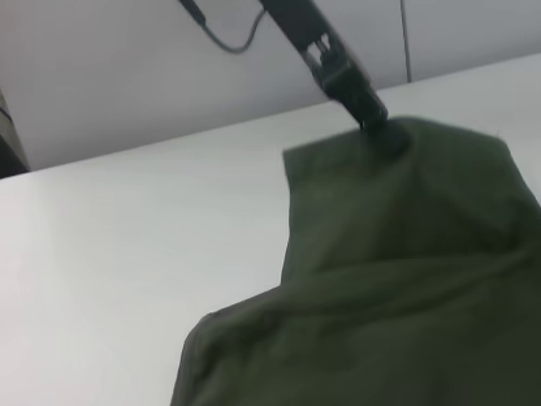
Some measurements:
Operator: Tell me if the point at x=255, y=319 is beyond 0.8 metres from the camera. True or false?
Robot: false
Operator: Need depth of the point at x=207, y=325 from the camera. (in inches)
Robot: Depth: 19.1 inches.
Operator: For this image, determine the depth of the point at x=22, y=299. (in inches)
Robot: That's 22.3 inches.
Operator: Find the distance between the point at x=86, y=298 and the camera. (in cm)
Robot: Looks like 55.3 centimetres.
